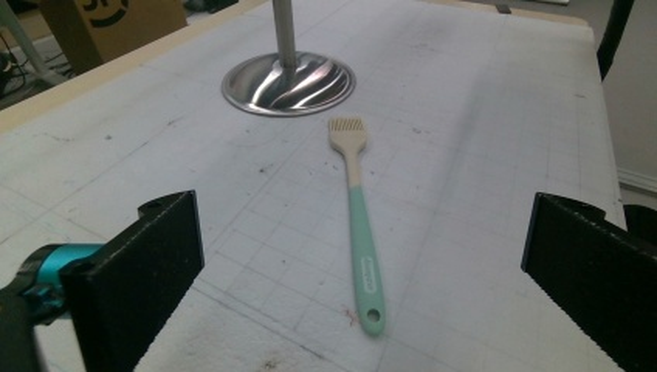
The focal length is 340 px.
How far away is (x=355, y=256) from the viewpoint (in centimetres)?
21.0

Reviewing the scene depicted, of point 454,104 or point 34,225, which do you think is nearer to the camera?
point 34,225

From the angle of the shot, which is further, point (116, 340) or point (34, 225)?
point (34, 225)

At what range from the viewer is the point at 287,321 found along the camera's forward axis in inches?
7.30

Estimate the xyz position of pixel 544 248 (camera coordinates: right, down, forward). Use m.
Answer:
(0.055, 0.016, 0.085)

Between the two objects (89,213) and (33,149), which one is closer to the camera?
(89,213)

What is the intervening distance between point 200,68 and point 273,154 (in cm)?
19.3

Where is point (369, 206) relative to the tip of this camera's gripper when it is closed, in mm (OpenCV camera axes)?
(20, 8, 132)

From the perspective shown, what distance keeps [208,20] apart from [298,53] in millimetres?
198

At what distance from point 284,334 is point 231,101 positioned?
244mm

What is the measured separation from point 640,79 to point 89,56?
6.762 ft

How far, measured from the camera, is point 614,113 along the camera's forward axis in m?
1.118

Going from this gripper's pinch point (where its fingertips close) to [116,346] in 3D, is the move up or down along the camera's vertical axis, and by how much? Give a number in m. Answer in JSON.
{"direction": "down", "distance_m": 0.022}

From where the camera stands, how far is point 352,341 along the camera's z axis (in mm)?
178

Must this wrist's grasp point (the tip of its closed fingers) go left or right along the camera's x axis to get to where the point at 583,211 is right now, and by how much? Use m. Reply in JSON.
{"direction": "right", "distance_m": 0.049}

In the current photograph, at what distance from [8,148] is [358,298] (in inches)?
13.03

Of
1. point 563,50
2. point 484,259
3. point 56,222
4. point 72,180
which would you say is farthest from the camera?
point 563,50

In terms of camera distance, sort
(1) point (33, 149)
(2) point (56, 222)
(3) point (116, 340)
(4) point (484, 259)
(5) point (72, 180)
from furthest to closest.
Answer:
(1) point (33, 149)
(5) point (72, 180)
(2) point (56, 222)
(4) point (484, 259)
(3) point (116, 340)

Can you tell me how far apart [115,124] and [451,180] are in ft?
1.020

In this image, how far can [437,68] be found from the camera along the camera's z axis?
401 millimetres

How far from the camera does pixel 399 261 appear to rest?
21.3 cm

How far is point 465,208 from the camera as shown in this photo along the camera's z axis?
0.801 feet

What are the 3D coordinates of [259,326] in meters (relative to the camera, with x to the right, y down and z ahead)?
(-0.038, 0.077, 0.183)

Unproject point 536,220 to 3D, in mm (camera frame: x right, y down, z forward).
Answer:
(55, 9, 88)

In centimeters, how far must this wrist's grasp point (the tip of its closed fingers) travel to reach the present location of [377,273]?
10.2

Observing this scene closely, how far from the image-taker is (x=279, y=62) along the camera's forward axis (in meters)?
0.368

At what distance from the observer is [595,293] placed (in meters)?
0.070
